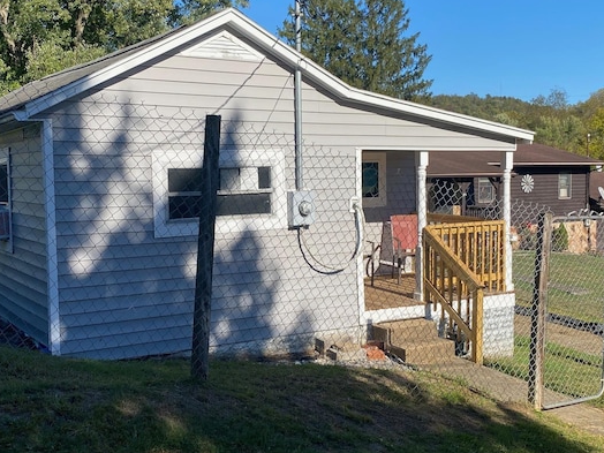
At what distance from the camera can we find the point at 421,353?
24.8ft

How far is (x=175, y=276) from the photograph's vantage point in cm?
710

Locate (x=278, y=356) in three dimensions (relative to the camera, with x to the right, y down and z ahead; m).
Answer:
(-0.29, 1.57, 7.71)

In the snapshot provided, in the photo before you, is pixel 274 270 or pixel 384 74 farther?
pixel 384 74

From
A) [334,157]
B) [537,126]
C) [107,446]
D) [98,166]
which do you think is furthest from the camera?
[537,126]

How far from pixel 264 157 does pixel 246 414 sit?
424 cm

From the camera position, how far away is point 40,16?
22271mm

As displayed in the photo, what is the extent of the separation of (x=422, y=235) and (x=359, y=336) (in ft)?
5.22

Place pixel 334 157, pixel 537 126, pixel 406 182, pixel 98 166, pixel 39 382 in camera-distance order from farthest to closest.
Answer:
pixel 537 126 → pixel 406 182 → pixel 334 157 → pixel 98 166 → pixel 39 382

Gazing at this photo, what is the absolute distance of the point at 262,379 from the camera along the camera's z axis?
491cm

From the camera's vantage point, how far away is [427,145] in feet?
29.4

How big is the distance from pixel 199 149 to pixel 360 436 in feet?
13.6

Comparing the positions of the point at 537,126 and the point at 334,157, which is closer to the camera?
the point at 334,157

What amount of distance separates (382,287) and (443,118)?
283 centimetres

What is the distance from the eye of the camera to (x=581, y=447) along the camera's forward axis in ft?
15.4

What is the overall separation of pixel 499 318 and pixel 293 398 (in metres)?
5.48

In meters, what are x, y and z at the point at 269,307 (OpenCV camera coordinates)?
(-0.40, 0.97, 7.70)

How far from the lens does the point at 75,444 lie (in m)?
3.04

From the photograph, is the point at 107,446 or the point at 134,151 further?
the point at 134,151

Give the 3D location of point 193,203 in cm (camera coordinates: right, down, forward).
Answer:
(-125, -26, 727)

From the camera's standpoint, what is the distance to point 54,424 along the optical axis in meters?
3.19

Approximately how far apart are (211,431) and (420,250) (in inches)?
238

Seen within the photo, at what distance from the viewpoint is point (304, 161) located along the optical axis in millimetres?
7923
